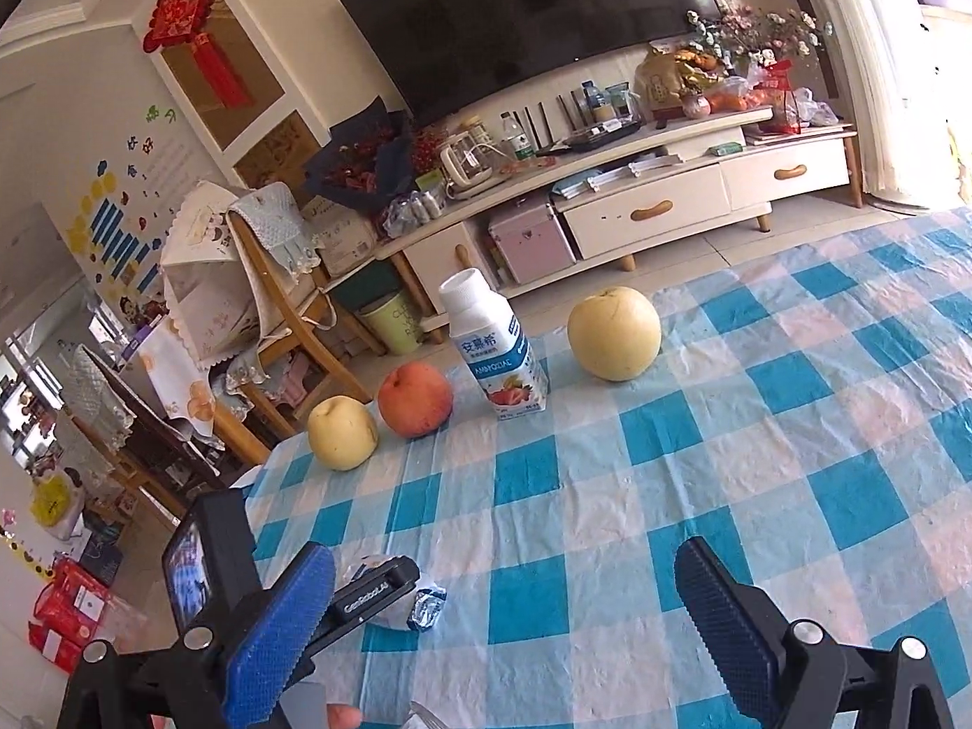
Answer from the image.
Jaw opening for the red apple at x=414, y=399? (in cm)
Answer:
7.6
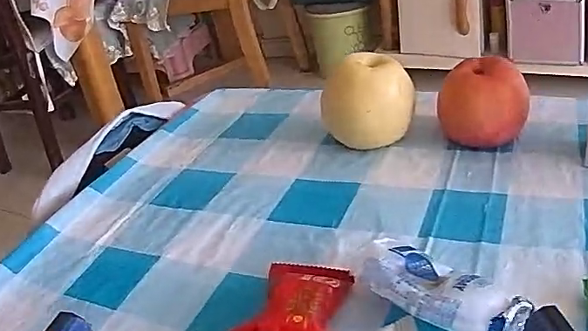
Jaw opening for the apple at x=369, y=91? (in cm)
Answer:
7.7
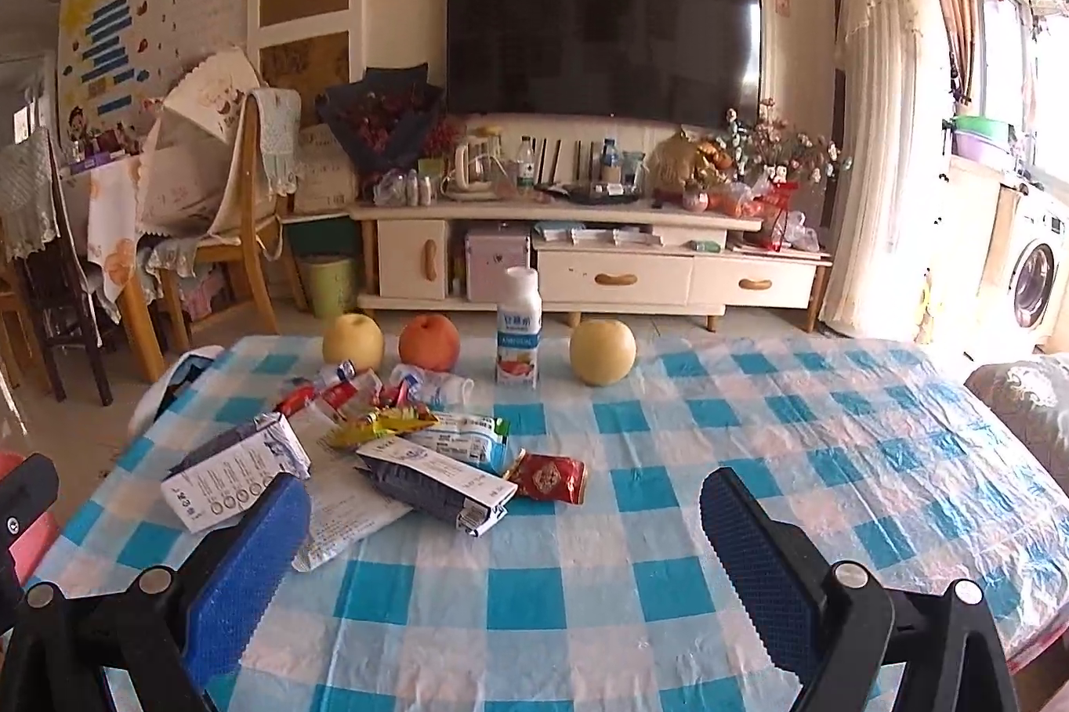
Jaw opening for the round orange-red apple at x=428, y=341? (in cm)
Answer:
7.5
